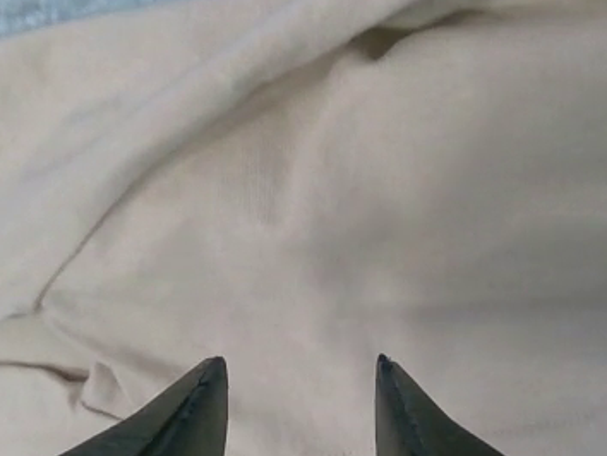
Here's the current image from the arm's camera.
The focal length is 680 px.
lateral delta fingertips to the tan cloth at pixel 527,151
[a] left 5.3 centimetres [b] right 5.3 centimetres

[b]

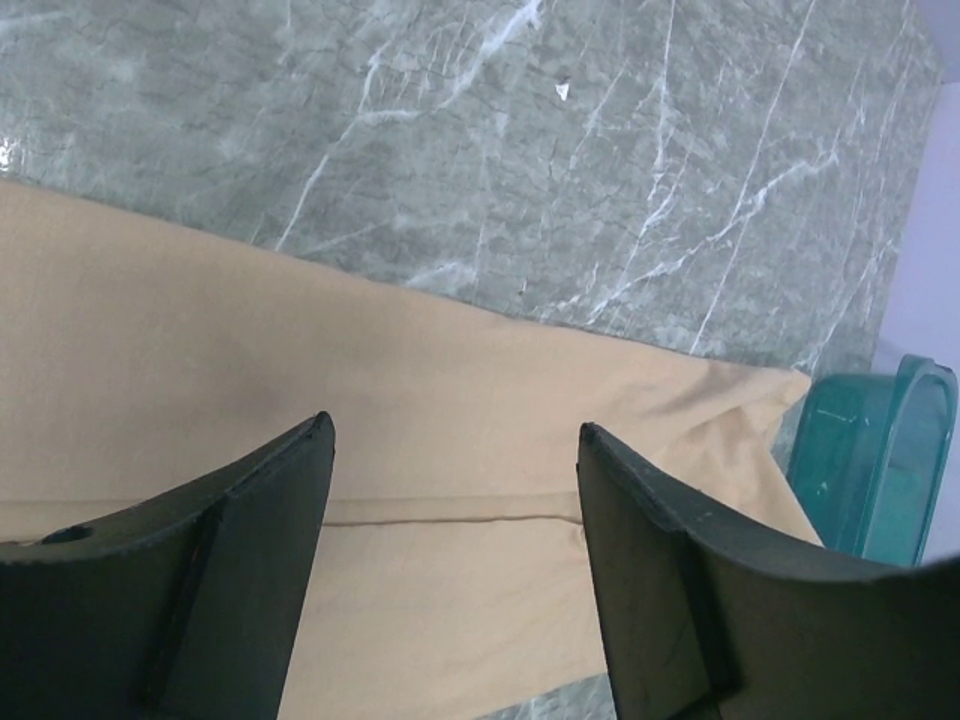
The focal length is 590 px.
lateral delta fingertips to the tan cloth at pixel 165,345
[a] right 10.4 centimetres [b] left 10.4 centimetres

[b]

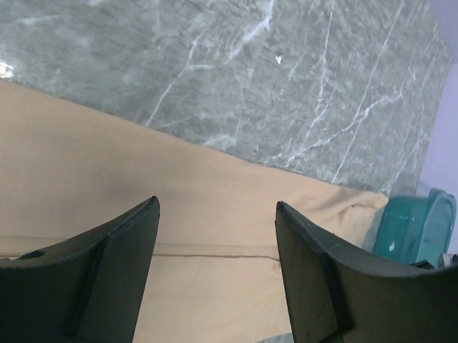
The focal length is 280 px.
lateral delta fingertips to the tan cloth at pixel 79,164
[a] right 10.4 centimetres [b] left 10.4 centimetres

[b]

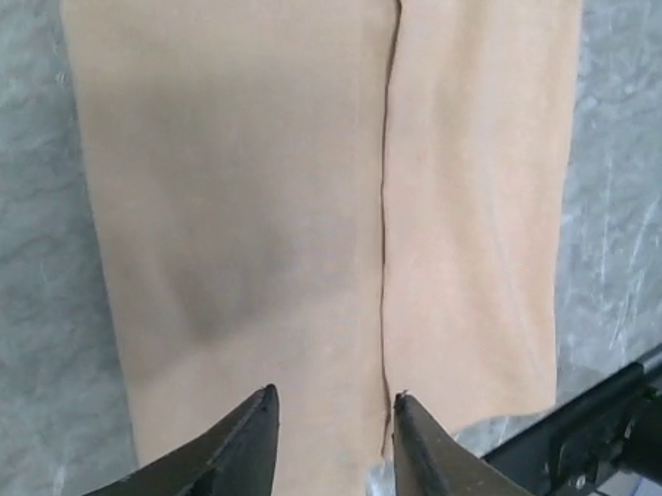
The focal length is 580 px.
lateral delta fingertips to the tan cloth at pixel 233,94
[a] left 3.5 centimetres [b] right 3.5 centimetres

[a]

